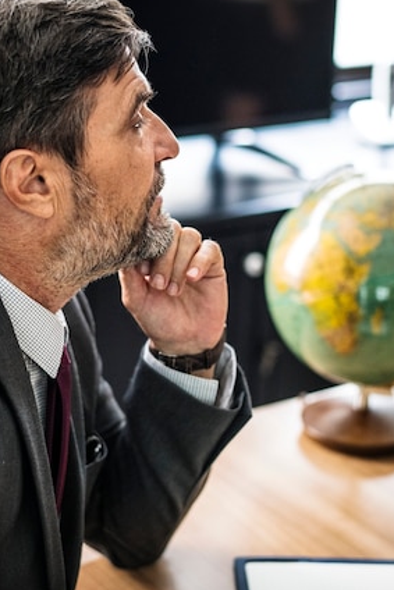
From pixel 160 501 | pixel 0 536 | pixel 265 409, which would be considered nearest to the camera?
pixel 0 536

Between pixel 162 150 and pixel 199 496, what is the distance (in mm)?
478

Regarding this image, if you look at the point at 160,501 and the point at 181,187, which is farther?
the point at 181,187

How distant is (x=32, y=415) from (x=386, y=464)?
24.4 inches

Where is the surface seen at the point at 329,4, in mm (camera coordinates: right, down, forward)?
(327, -719, 2748)

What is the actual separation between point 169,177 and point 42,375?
1.50 m

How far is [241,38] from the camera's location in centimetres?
260

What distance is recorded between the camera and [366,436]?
157 centimetres

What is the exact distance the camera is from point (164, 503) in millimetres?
1335

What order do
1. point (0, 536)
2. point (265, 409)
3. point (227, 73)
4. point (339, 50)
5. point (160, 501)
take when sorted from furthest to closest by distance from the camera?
point (339, 50)
point (227, 73)
point (265, 409)
point (160, 501)
point (0, 536)

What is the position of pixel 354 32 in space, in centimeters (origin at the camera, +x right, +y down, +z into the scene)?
(46, -76, 322)

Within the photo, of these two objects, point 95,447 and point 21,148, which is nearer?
point 21,148

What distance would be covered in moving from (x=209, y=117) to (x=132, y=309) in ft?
4.15

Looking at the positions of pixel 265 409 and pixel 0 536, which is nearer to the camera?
pixel 0 536

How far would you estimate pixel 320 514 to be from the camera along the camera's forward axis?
1.42 m

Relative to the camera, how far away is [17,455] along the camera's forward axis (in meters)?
1.09

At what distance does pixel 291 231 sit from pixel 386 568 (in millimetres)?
477

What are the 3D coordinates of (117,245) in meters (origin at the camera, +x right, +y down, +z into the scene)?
(-0.09, -0.06, 1.24)

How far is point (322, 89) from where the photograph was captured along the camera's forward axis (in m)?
2.81

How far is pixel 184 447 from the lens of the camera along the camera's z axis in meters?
1.34

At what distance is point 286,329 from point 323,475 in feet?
0.69

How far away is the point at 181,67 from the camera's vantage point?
2.51m

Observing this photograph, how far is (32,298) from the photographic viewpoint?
1213 millimetres
